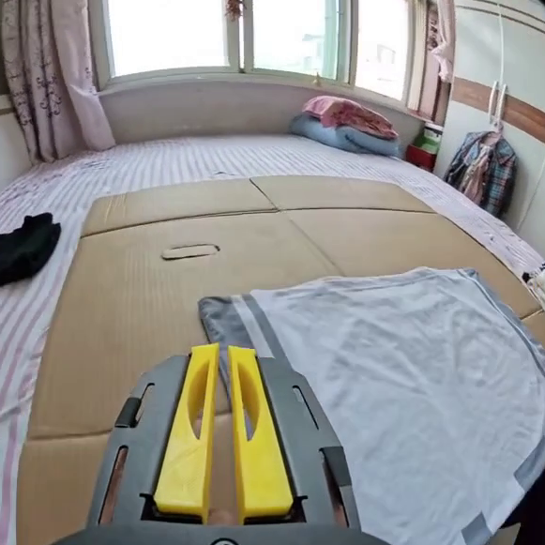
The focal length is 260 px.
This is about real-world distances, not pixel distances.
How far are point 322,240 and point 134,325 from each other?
1.581 feet

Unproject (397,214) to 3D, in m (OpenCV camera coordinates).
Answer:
(0.464, -0.233, 0.959)

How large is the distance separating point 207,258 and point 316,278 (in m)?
0.227

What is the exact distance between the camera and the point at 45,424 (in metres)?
0.210

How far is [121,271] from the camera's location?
49.0 cm

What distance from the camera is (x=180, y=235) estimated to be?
626 millimetres

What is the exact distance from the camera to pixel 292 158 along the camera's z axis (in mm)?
1482

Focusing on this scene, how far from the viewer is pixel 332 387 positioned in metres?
0.325

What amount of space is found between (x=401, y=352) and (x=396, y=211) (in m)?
0.730

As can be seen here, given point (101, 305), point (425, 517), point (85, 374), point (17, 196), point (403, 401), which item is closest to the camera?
point (425, 517)

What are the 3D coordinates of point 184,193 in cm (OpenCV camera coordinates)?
(-28.1, -27.6, 85.9)

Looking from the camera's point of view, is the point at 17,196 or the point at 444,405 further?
the point at 17,196

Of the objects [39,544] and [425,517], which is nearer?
[39,544]

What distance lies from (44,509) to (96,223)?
729mm

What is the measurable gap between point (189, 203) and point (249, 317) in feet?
1.739

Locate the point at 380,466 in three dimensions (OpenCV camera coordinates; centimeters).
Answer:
(14.2, 21.4, 24.6)

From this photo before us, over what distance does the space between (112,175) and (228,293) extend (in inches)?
41.63

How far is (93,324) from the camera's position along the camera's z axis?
36.6cm

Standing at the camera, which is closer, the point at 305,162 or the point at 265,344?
the point at 265,344

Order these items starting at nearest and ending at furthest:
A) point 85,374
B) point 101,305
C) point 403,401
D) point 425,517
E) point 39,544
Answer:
1. point 39,544
2. point 425,517
3. point 85,374
4. point 403,401
5. point 101,305

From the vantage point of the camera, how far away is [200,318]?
0.406 meters

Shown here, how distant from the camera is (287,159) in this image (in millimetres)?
1441

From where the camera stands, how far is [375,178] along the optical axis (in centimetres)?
139.1
